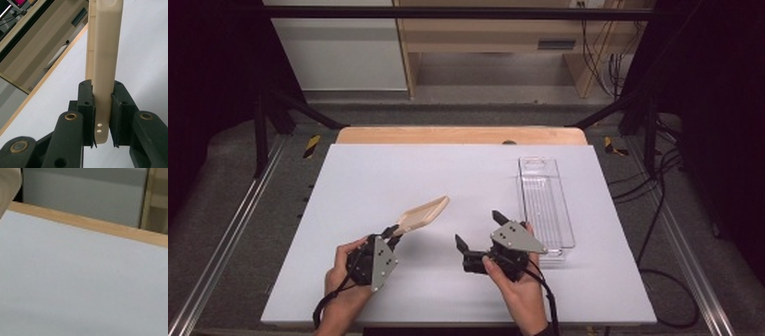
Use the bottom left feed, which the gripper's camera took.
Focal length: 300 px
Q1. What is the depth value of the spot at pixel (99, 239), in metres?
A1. about 0.48 metres

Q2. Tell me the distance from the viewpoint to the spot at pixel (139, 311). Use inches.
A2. about 13 inches

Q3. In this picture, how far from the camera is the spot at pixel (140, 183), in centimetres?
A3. about 152 centimetres

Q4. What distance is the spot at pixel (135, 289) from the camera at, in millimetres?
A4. about 359 millimetres

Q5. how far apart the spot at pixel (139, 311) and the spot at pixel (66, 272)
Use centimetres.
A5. about 11 centimetres

